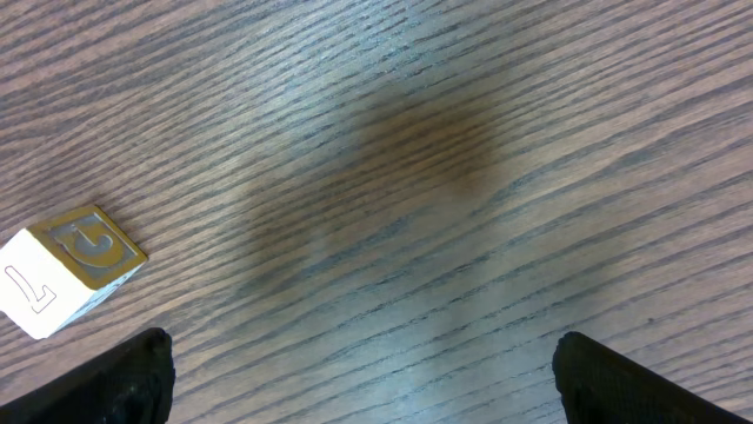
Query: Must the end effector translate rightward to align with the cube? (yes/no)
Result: No
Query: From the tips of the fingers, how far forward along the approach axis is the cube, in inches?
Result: 1.3
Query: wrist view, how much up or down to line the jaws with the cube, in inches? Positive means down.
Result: -0.2
